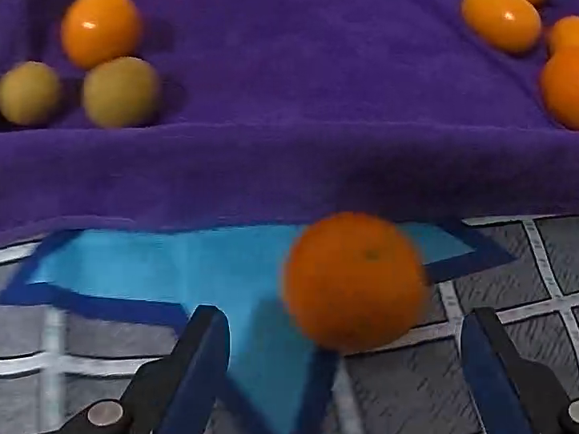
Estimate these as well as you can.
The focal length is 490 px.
Prompt: Which side of the brownish-yellow fruit located at 119,92 is the inner side, facing the orange located at 355,287, in the image, left or right?
Response: right

Prompt: To push the brownish-yellow fruit located at 119,92 toward the orange located at 355,287, which side of the brownish-yellow fruit located at 119,92 does my hand go on, left or right, from the camera's view?
Response: left

Prompt: Tearing strips off a print of this image starting at its top, which of the orange located at 355,287 or the brownish-yellow fruit located at 119,92 is torn away first?
Response: the brownish-yellow fruit

